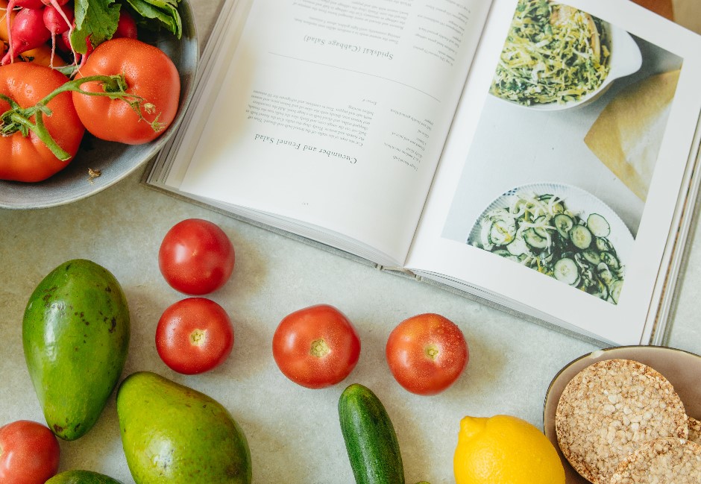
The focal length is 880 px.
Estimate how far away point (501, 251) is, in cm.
75.7
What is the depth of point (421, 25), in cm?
77.9
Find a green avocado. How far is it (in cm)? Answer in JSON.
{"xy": [76, 344], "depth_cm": 68.1}
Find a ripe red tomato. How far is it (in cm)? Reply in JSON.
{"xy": [139, 83], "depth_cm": 66.9}
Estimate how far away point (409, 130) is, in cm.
76.6
